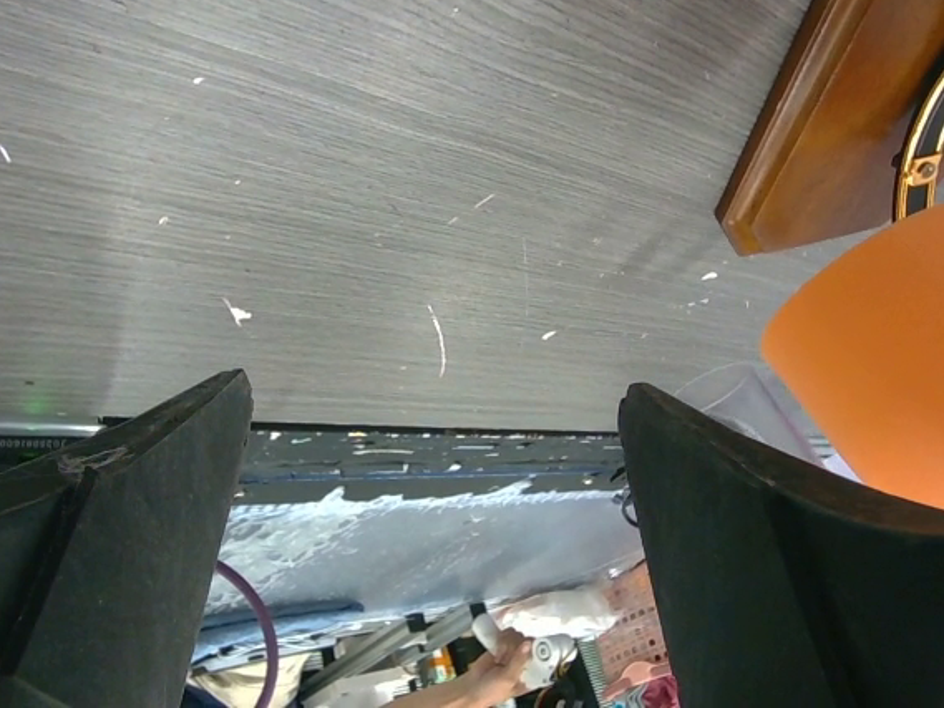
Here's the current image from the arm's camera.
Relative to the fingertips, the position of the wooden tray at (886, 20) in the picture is higher.
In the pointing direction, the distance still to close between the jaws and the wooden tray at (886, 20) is 17 cm.
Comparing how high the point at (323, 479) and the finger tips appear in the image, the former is lower.
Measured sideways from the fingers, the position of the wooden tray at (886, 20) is 17 cm to the right.
